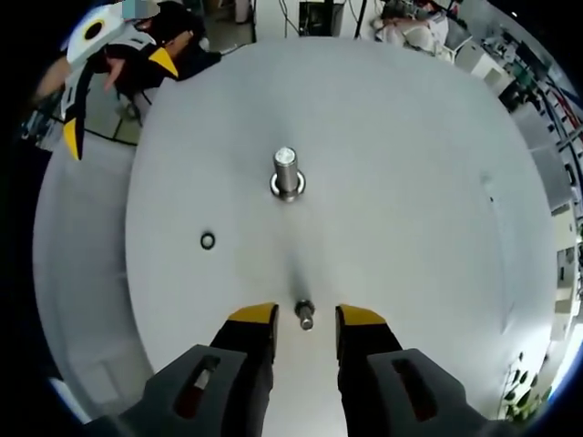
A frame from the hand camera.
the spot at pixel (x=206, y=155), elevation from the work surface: 0.0 centimetres
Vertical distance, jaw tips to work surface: 5.6 centimetres
